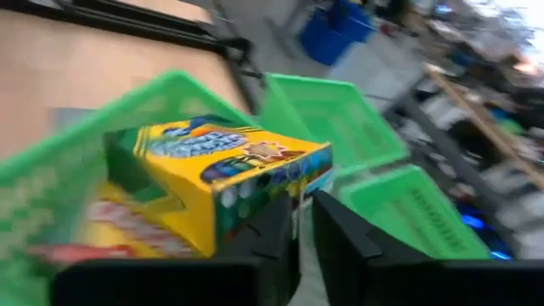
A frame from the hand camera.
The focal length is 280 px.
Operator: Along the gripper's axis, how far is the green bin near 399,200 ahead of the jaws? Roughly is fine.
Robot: 18 cm.
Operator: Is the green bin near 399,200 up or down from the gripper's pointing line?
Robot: In gripper coordinates, the vertical direction toward the green bin near 399,200 is down.
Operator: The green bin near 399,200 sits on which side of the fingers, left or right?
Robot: From what I can see, right.
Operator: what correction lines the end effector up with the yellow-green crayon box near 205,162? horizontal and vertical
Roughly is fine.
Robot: Just 4 cm to the left and 1 cm up.
